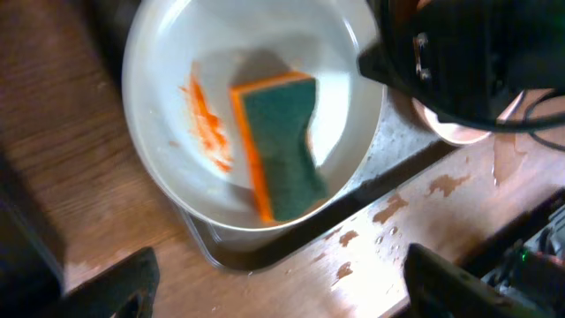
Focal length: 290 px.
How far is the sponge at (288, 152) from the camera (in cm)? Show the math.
Real size ≈ 9.8 cm
Endpoints: (270, 79), (303, 212)
Apparent size = √((303 - 270)² + (212 - 79)²) = 137 px
Depth = focal length · real size / apparent size = 290 · 9.8 / 137 = 20.7 cm
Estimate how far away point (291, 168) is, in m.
0.203
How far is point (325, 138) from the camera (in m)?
0.241
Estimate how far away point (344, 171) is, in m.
0.251
